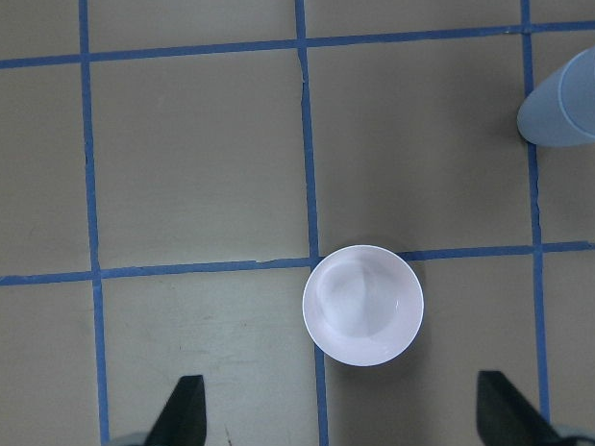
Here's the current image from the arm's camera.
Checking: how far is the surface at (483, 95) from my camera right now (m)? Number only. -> 0.479
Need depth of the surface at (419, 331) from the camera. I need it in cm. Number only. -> 48.3
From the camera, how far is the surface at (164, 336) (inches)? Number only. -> 19.5
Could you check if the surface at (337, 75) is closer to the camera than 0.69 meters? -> Yes.
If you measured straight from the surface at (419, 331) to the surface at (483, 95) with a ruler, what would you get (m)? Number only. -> 0.266
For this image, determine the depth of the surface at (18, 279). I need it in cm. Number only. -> 50.1
